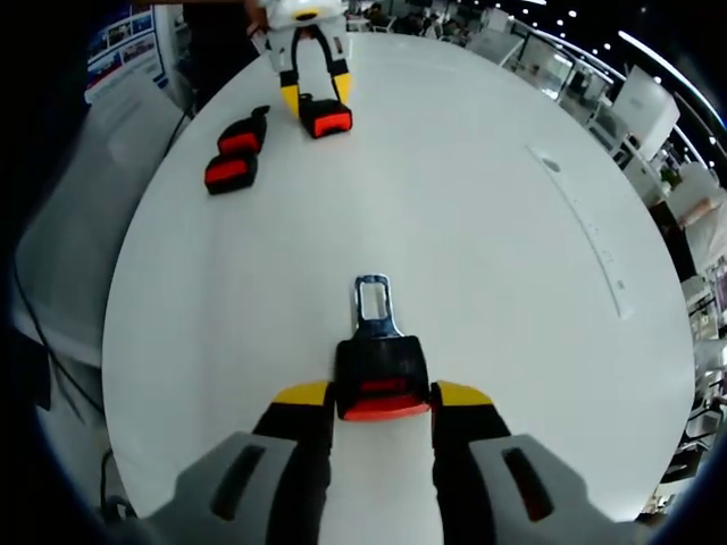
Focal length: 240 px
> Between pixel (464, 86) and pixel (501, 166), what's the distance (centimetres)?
Around 33.7 cm, point to point.
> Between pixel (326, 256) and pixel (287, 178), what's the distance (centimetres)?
Around 9.8 cm, point to point.
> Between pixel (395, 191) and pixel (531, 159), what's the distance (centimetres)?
Around 25.0 cm, point to point.
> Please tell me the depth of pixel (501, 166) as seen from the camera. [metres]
Close to 0.248 m.
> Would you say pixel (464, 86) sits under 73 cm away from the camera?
Yes
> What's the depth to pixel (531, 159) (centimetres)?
It's about 27.2 cm away.
